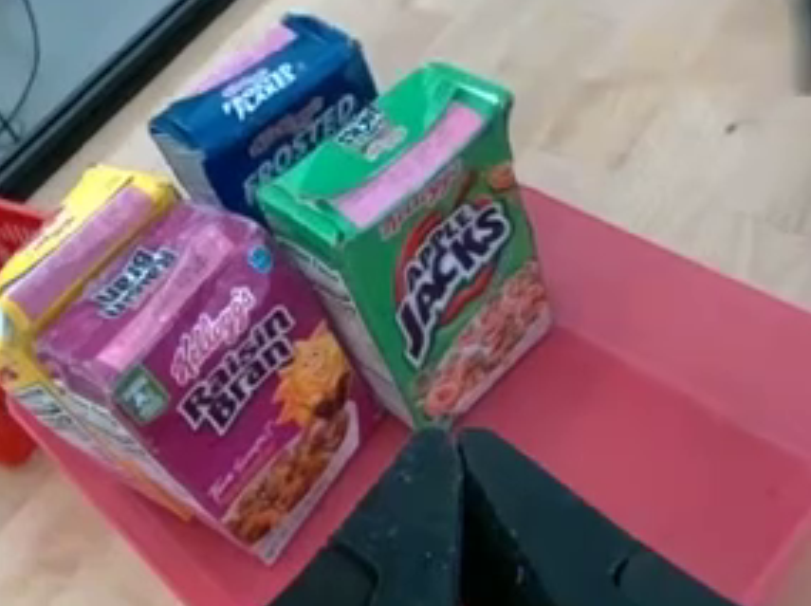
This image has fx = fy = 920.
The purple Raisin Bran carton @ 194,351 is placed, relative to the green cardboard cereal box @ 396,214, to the left in this shot.
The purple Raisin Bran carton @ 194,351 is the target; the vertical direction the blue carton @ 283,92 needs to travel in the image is down.
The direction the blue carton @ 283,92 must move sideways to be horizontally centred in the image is right.
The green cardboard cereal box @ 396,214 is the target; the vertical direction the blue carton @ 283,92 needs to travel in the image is down.
